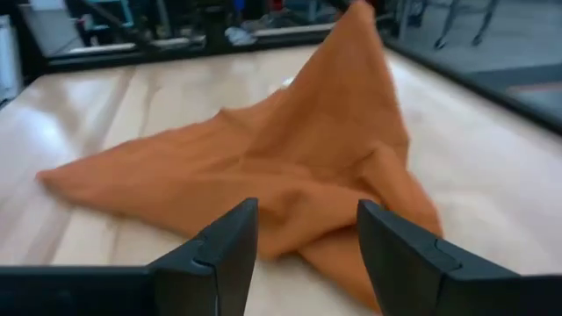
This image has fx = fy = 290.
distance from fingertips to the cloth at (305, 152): 17 centimeters
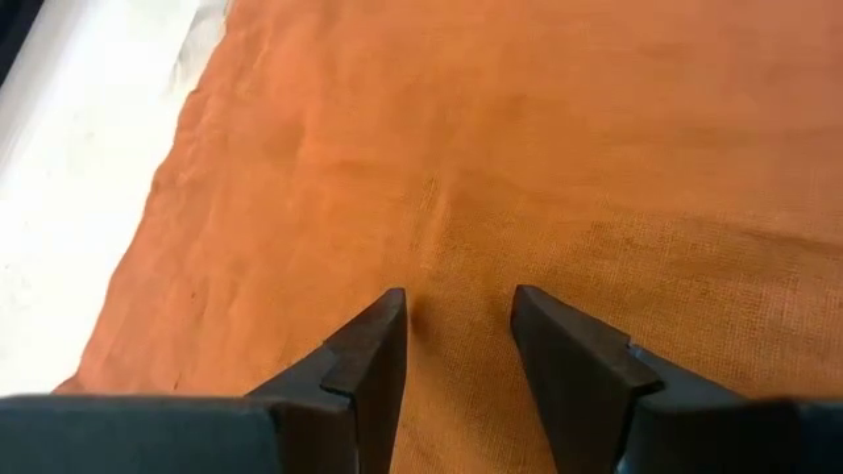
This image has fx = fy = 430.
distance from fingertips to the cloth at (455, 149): 5 centimeters
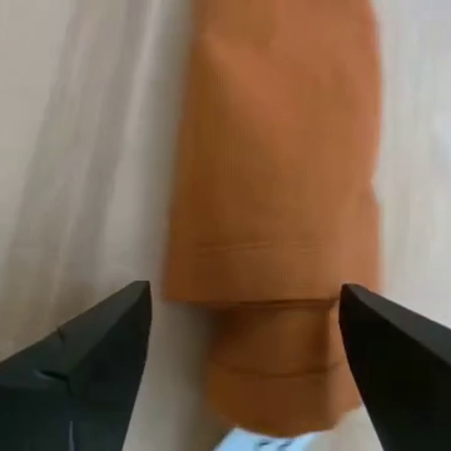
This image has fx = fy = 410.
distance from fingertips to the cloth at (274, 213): 2 centimeters
